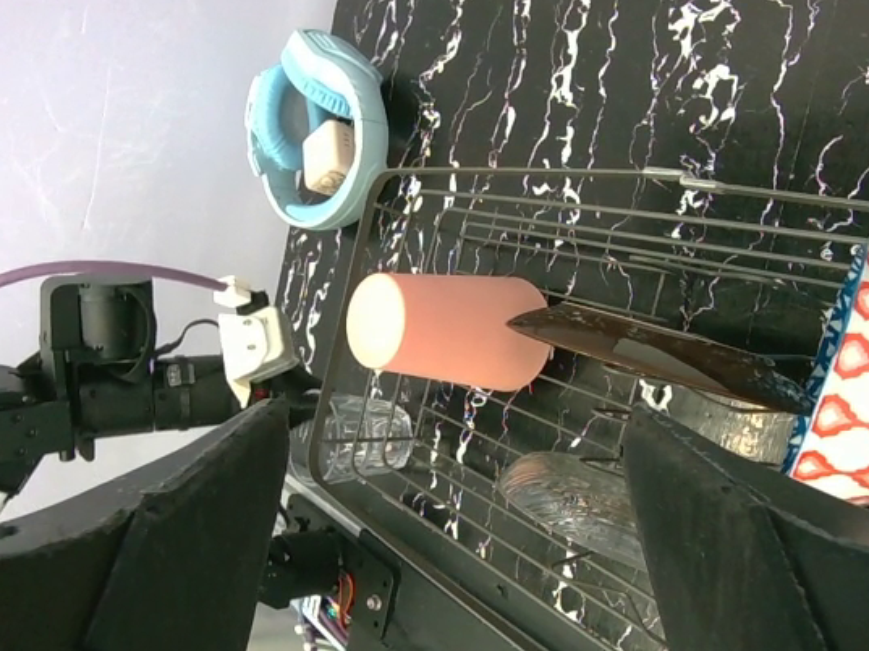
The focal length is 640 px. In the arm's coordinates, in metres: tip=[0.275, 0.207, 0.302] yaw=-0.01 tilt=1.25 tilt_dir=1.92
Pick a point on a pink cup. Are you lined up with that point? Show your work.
Pink cup: pixel (437, 327)
Where the gripper would land if lowered straight down: (834, 448)
Offset right in the image ≈ -0.175 m
Offset up in the image ≈ 0.077 m
Image right, in the arm's axes = (cos(yaw), sin(yaw)) = (cos(-0.01), sin(-0.01)) = (1.000, -0.010)
Image up, in the arm's axes = (-sin(yaw), cos(yaw)) = (0.010, 1.000)
Move = offset right × image right + offset up × image up = -0.175 × (1.000, -0.010) + 0.077 × (0.010, 1.000) = (-0.174, 0.079) m
Target = tip + move = (0.275, 0.207) + (-0.174, 0.079) = (0.101, 0.286) m
Distance to move = √((-0.174)² + 0.079²) = 0.191 m
Lined up (within 0.02 m)? 0.191 ≥ 0.02, so no
